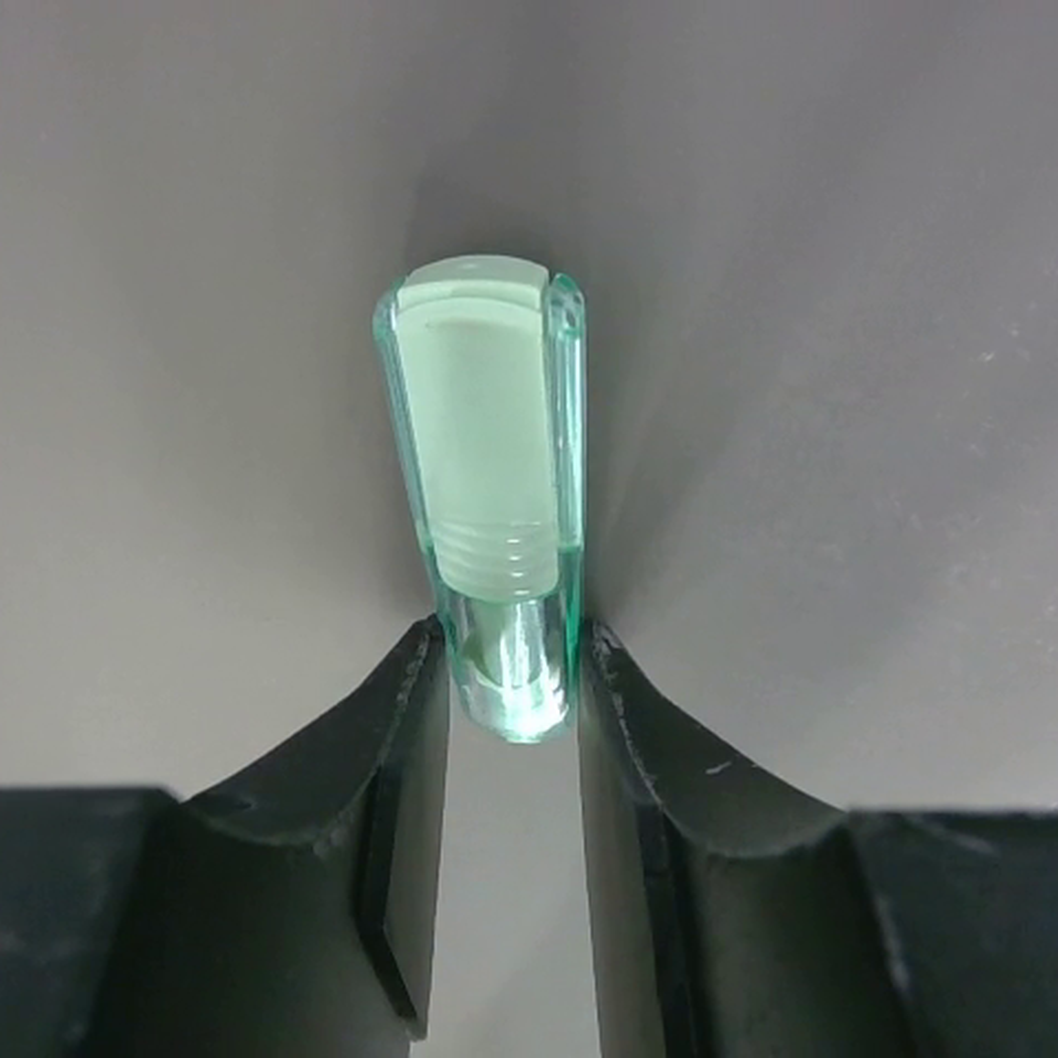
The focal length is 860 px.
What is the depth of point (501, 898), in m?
0.203
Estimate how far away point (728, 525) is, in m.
0.134
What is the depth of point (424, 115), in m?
0.110
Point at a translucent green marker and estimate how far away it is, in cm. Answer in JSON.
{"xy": [479, 336], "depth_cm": 11.0}
